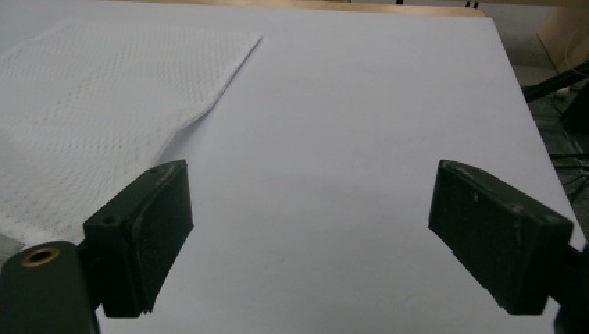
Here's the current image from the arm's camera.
Q: Report the depth value at pixel [420, 98].
A: Approximately 25 centimetres.
Q: I'm checking: the bag near [97, 113] further than 13 centimetres from the camera? Yes or no?
A: Yes.
Q: At what distance from the camera does pixel [434, 316] appear?
A: Approximately 14 centimetres.
Q: Checking: how far is pixel [102, 258] from the bag near [97, 113]?
A: Approximately 25 centimetres.
Q: What is the Euclidean distance between pixel [15, 107] and pixel [220, 32]?
A: Approximately 22 centimetres.
Q: How far back is pixel [15, 107] relative to pixel [102, 258], as seen by the camera?
A: Approximately 22 centimetres.
Q: Of pixel [474, 224] and pixel [461, 145], which one is farther from the camera?
A: Pixel [461, 145].
Q: What depth does the camera see pixel [220, 32] at?
A: Approximately 36 centimetres.
